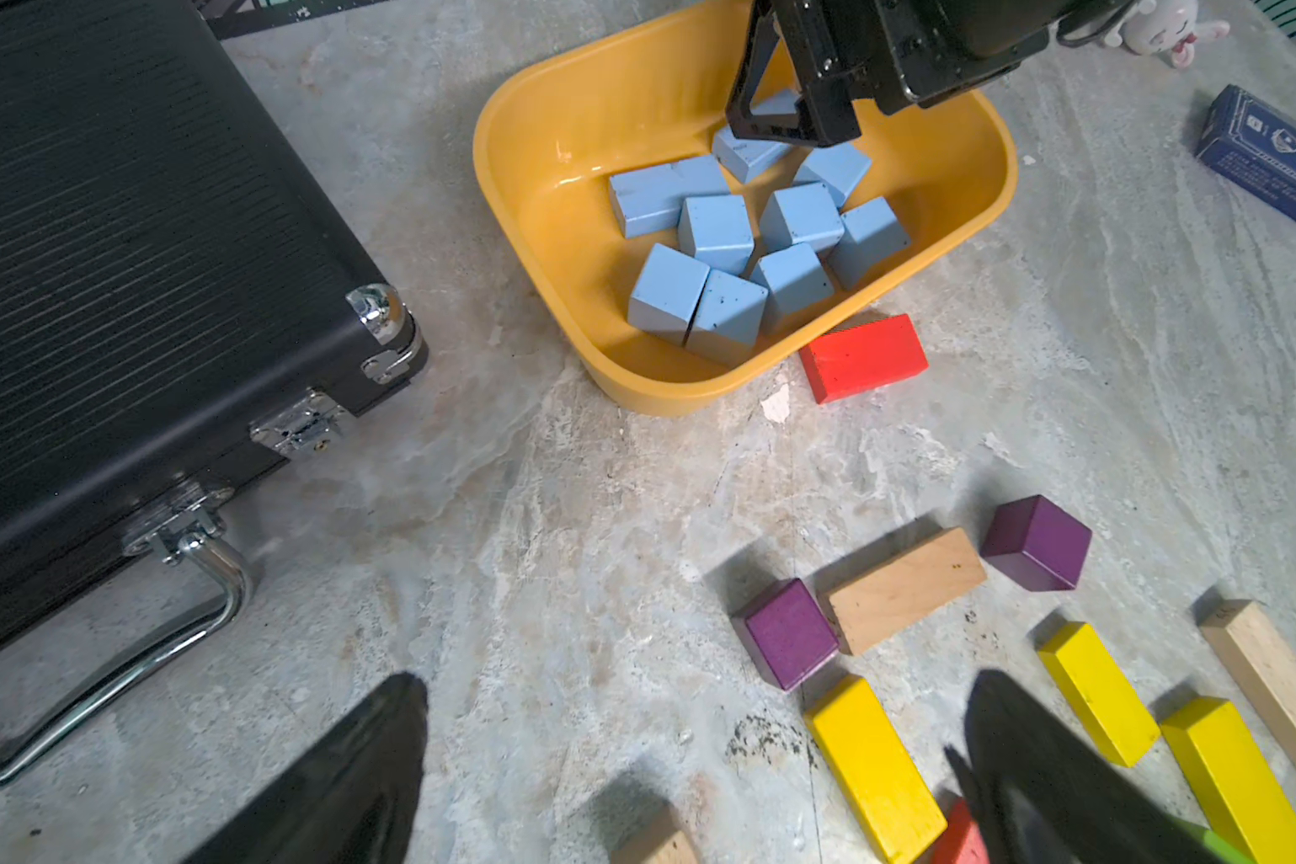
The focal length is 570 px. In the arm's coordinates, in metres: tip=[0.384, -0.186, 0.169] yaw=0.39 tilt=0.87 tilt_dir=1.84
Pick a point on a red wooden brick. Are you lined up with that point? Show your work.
Red wooden brick: pixel (854, 360)
Going straight down, the gripper lands at: (643, 647)
Error right in the image ≈ 0.102 m
Error up in the image ≈ 0.125 m
Image right, in the arm's axes = (cos(yaw), sin(yaw)) = (cos(0.39), sin(0.39)) = (0.925, 0.380)
Image up, in the arm's axes = (-sin(yaw), cos(yaw)) = (-0.380, 0.925)
Move = error right × image right + error up × image up = 0.102 × (0.925, 0.380) + 0.125 × (-0.380, 0.925) = (0.047, 0.154) m
Target = tip + move = (0.384, -0.186) + (0.047, 0.154) = (0.431, -0.032) m
Length of the move = √(0.047² + 0.154²) = 0.161 m
Lined up (within 0.02 m)? 0.161 ≥ 0.02, so no
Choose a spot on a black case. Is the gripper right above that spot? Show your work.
Black case: pixel (130, 258)
Going straight down, the gripper lands at: (643, 647)
Error right in the image ≈ -0.190 m
Error up in the image ≈ 0.121 m
Image right, in the arm's axes = (cos(yaw), sin(yaw)) = (cos(0.39), sin(0.39)) = (0.925, 0.380)
Image up, in the arm's axes = (-sin(yaw), cos(yaw)) = (-0.380, 0.925)
Move = error right × image right + error up × image up = -0.190 × (0.925, 0.380) + 0.121 × (-0.380, 0.925) = (-0.222, 0.040) m
Target = tip + move = (0.384, -0.186) + (-0.222, 0.040) = (0.162, -0.146) m
Length of the move = √((-0.222)² + 0.040²) = 0.226 m
Lined up (within 0.02 m)? 0.226 ≥ 0.02, so no
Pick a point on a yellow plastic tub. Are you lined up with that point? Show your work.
Yellow plastic tub: pixel (613, 108)
Going straight down, the gripper lands at: (643, 647)
Error right in the image ≈ -0.026 m
Error up in the image ≈ 0.244 m
Image right, in the arm's axes = (cos(yaw), sin(yaw)) = (cos(0.39), sin(0.39)) = (0.925, 0.380)
Image up, in the arm's axes = (-sin(yaw), cos(yaw)) = (-0.380, 0.925)
Move = error right × image right + error up × image up = -0.026 × (0.925, 0.380) + 0.244 × (-0.380, 0.925) = (-0.117, 0.216) m
Target = tip + move = (0.384, -0.186) + (-0.117, 0.216) = (0.267, 0.030) m
Length of the move = √((-0.117)² + 0.216²) = 0.246 m
Lined up (within 0.02 m)? 0.246 ≥ 0.02, so no
